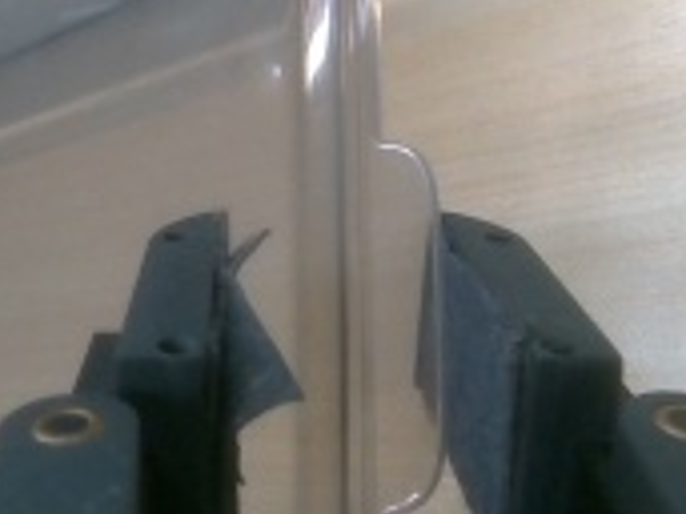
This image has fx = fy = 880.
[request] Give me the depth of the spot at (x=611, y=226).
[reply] About 14.2 cm from the camera.
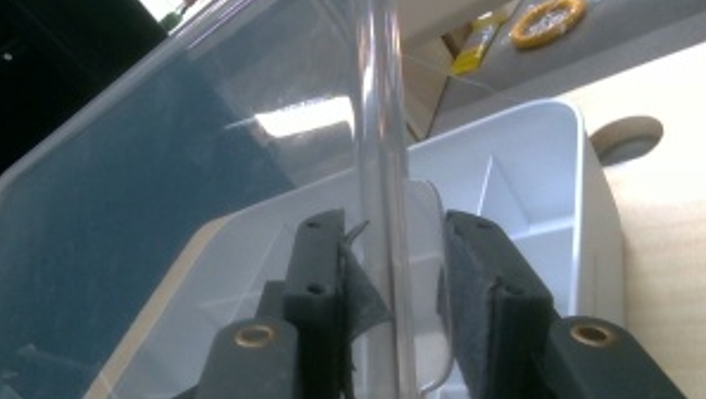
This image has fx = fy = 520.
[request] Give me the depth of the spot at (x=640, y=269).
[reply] About 26.4 cm from the camera.
